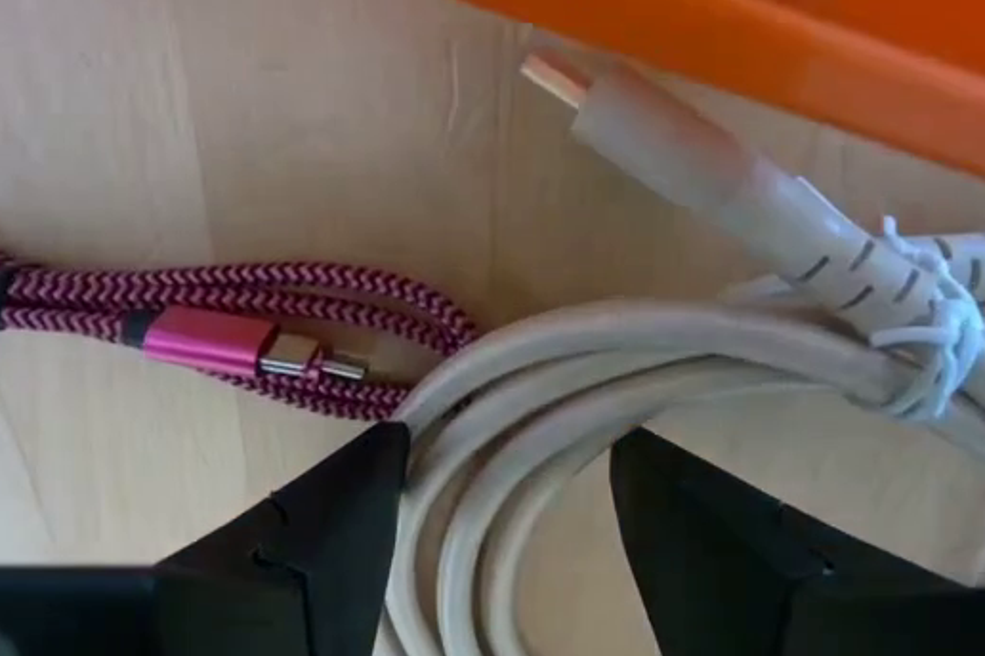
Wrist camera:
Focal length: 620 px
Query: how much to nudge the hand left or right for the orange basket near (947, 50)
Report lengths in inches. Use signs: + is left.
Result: -2.1
